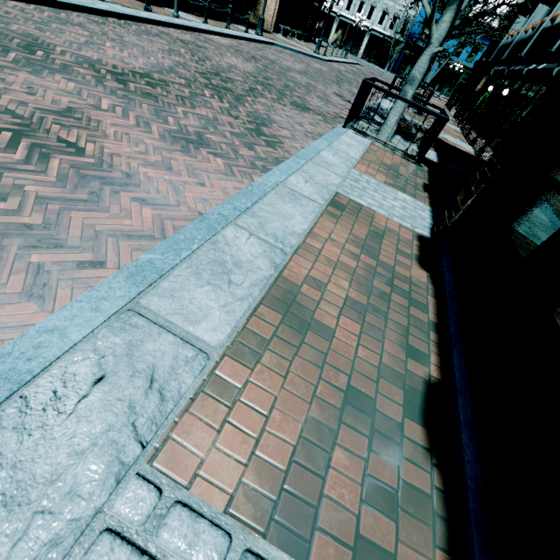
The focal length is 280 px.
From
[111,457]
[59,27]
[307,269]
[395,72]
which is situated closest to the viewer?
[111,457]

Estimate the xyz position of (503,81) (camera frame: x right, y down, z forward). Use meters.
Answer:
(16.13, -14.30, 20.20)

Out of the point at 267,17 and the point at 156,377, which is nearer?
the point at 156,377

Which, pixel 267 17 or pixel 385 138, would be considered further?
pixel 267 17

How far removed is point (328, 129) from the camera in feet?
22.5

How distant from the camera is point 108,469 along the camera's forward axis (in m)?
1.17

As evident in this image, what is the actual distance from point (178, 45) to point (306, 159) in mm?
7100

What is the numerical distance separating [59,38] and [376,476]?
825 centimetres

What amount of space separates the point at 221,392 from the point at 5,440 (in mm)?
896

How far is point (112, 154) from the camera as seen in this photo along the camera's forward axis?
10.2ft

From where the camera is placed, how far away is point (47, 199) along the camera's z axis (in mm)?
2324

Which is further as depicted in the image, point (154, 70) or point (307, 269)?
point (154, 70)

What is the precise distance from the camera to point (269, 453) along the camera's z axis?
1.42m

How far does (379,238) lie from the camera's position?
3.45 meters

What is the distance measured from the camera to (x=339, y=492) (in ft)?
4.59

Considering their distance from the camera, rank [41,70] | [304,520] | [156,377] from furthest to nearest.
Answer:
[41,70]
[156,377]
[304,520]

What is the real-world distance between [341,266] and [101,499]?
2.35 meters

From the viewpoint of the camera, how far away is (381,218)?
387cm

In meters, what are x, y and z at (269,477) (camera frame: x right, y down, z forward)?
(-0.05, 0.95, 1.35)

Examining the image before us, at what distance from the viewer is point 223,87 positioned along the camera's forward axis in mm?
6551

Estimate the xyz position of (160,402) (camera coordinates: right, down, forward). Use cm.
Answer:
(-60, 61, 141)

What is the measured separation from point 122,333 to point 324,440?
4.20 feet

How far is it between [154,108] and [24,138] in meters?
2.09
